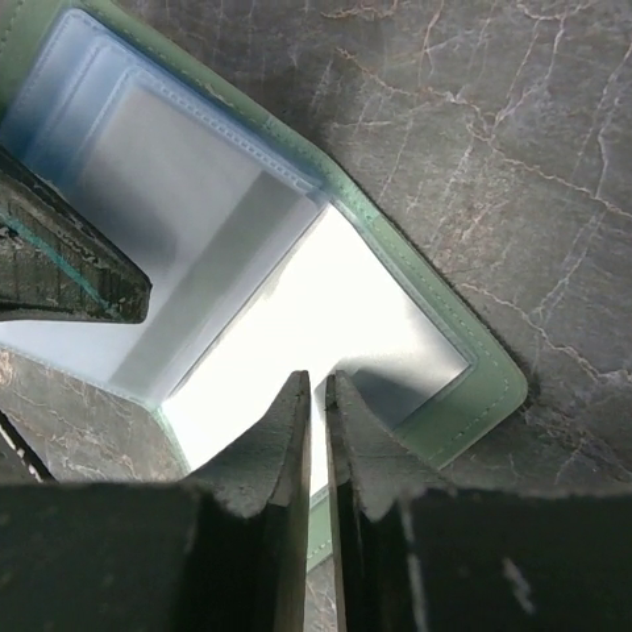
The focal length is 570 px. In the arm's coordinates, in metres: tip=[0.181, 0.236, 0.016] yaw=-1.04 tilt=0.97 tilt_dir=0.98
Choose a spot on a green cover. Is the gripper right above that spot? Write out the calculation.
Green cover: at (441, 428)
Spot straight below the gripper: (338, 376)
Error right in the picture ≈ 0.030 m
Error up in the picture ≈ -0.010 m
Picture right, in the arm's axes = (cos(yaw), sin(yaw)) = (cos(-1.04), sin(-1.04)) = (0.506, -0.862)
Picture up, in the arm's axes = (-sin(yaw), cos(yaw)) = (0.862, 0.506)
Move = error right * picture right + error up * picture up = 0.030 * (0.506, -0.862) + (-0.010) * (0.862, 0.506) = (0.007, -0.031) m
Goal = tip + move = (0.181, 0.236) + (0.007, -0.031) = (0.188, 0.205) m
Distance to move = sqrt(0.007^2 + (-0.031)^2) = 0.032 m
Lined up (within 0.02 m)? 0.032 >= 0.02, so no
